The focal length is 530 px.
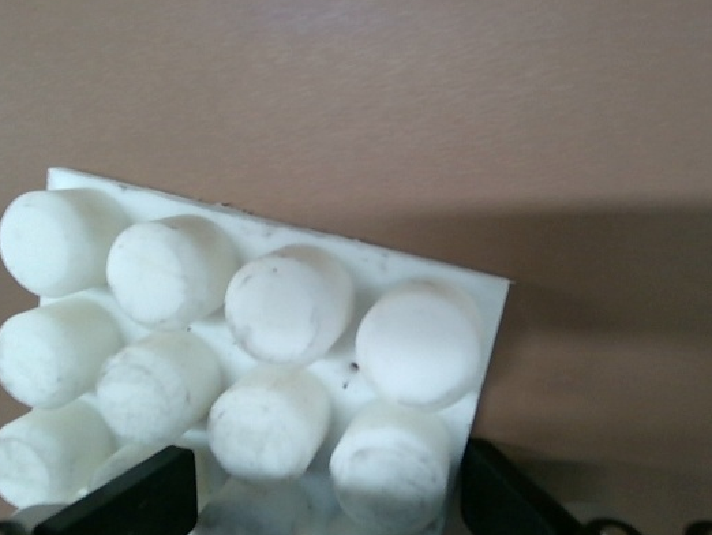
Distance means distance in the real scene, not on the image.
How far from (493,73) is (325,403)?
9.2cm

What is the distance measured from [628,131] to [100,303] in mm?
145

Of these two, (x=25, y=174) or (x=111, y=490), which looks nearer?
(x=111, y=490)

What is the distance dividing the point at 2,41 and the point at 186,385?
117 millimetres

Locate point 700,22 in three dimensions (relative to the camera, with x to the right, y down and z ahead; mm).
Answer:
(74, -52, 108)

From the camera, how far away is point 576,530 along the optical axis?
0.331 feet

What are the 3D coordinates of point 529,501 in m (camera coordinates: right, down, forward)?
(0.036, 0.048, 0.109)

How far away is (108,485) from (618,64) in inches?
5.83

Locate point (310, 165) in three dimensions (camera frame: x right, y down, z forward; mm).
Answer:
(-12, -27, 138)

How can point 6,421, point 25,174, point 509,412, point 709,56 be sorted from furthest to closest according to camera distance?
point 6,421, point 25,174, point 509,412, point 709,56

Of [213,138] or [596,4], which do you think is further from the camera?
[213,138]

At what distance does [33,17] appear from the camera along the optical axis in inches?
5.98

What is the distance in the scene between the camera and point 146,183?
0.500 ft

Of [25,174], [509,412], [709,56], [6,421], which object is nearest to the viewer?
[709,56]

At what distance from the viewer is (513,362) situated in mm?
134

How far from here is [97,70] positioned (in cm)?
15.0

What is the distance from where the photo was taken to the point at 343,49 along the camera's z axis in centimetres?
13.0

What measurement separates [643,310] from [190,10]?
138mm

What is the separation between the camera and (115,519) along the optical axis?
11.2 cm

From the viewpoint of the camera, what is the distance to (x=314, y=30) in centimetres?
13.1

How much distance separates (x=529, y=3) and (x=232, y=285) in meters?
0.09

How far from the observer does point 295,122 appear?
13.7 cm

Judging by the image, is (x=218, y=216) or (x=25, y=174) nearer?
(x=218, y=216)
